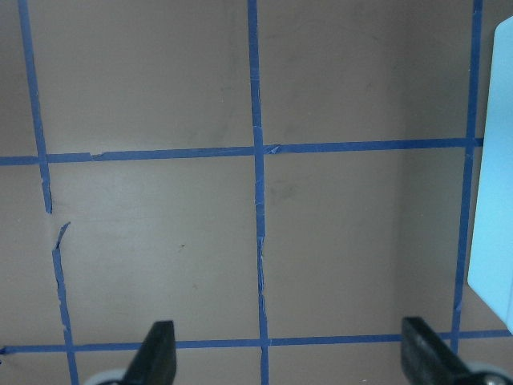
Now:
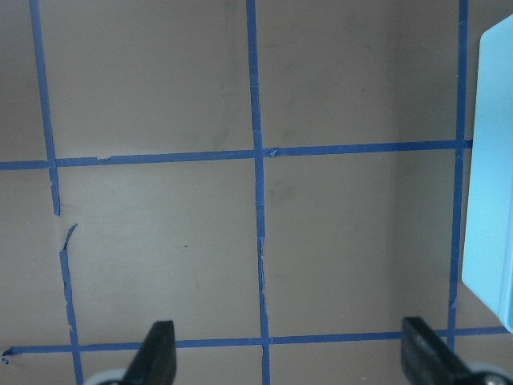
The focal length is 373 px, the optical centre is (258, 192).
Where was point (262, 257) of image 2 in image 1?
[262, 257]
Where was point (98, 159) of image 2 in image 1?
[91, 155]
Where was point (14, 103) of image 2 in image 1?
[2, 96]
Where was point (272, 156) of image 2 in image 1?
[273, 153]
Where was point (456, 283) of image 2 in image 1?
[462, 286]
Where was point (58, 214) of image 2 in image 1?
[49, 212]
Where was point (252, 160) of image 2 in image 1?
[252, 157]
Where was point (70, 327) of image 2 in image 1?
[64, 327]
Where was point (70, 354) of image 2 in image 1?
[64, 354]
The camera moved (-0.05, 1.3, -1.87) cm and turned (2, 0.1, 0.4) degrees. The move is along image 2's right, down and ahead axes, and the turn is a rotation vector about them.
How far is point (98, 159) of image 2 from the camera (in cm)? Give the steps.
In image 1: (91, 155)
Lens distortion: small
Without the rotation = (91, 155) rotated by (-2, -0.1, -0.4) degrees = (90, 169)
Parallax in y = 169 - 159 = 10 px
Pixels from centre = 169 - 192 = -23 px
Depth = (focal length · move down - pixels from centre · move ahead) / parallax = (373 · 1.3 - (-23) · (-1.87)) / 10 = (484.9 - 43.01) / 10 = 441.89 / 10 = 44.2 cm
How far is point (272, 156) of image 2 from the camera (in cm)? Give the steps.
In image 1: (273, 153)
Lens distortion: small
Without the rotation = (273, 153) rotated by (-2, -0.1, -0.4) degrees = (272, 166)
Parallax in y = 166 - 156 = 10 px
Pixels from centre = 166 - 192 = -26 px
Depth = (focal length · move down - pixels from centre · move ahead) / parallax = (373 · 1.3 - (-26) · (-1.87)) / 10 = (484.9 - 48.62) / 10 = 436.28 / 10 = 43.6 cm
